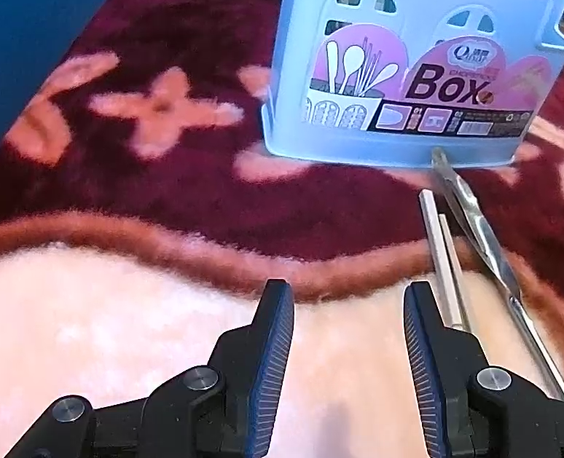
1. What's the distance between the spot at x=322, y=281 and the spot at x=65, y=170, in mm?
Around 154 mm.
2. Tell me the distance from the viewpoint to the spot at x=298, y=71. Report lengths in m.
The camera is 0.233 m from the spot at x=298, y=71.
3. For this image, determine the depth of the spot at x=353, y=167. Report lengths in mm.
Looks like 273 mm.
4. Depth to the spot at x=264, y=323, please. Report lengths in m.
Maybe 0.105 m.
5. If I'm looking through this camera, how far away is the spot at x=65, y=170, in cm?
Looks like 23.4 cm.
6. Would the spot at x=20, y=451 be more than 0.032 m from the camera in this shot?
yes
